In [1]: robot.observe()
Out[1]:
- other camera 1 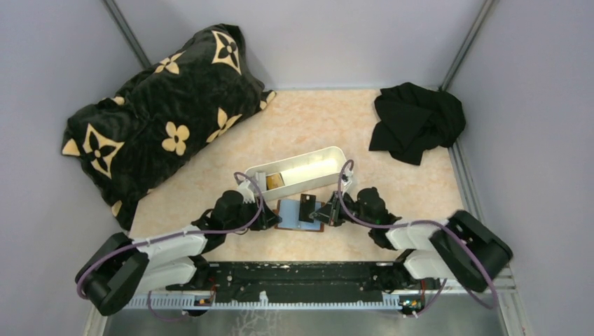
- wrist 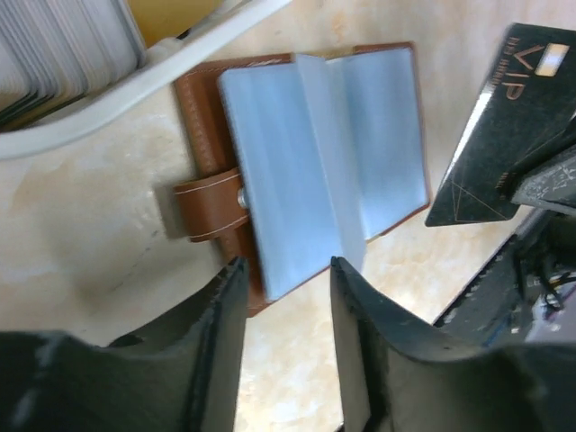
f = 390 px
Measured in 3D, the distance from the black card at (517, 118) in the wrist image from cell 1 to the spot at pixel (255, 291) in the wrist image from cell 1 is 129 mm.
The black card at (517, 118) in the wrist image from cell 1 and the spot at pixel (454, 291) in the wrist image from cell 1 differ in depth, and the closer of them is the black card at (517, 118) in the wrist image from cell 1.
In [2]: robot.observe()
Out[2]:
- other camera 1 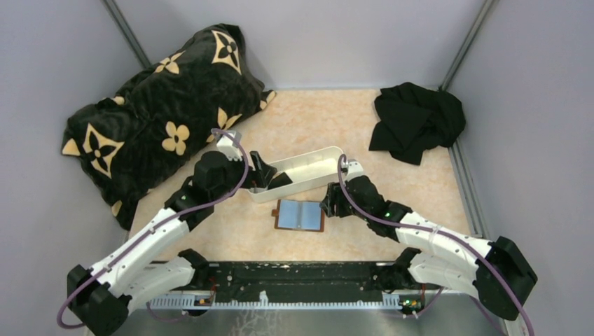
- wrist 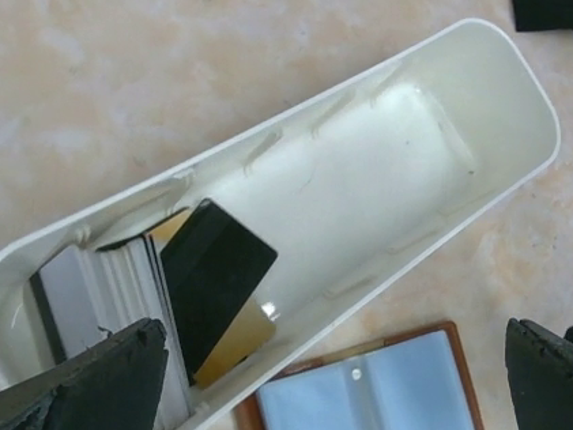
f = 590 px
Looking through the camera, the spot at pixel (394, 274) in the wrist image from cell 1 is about 247 mm away.
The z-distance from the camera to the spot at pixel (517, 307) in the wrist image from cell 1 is 375 mm.
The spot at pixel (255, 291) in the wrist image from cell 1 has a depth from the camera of 162 mm.
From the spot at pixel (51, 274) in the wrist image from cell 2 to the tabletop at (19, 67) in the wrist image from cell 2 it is 127 mm.
